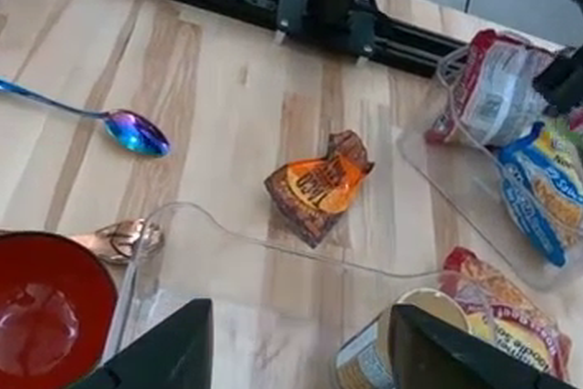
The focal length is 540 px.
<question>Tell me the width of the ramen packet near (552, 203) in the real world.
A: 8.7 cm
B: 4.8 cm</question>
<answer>A</answer>
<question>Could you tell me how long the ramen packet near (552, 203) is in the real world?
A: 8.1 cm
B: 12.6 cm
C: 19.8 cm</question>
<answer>B</answer>
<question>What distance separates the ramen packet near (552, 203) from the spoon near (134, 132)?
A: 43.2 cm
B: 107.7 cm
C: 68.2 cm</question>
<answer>A</answer>
